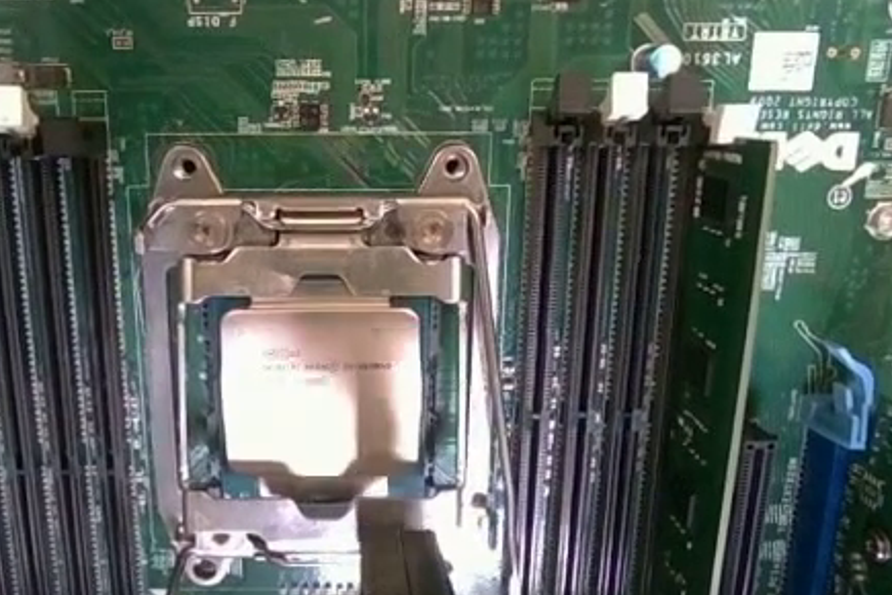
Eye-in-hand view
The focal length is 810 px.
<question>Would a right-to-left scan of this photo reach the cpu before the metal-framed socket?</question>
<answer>yes</answer>
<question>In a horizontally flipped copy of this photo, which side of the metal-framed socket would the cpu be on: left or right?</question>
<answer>left</answer>
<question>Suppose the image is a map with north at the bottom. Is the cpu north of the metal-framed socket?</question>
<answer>yes</answer>
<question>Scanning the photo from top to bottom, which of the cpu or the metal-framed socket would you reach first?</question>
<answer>the metal-framed socket</answer>
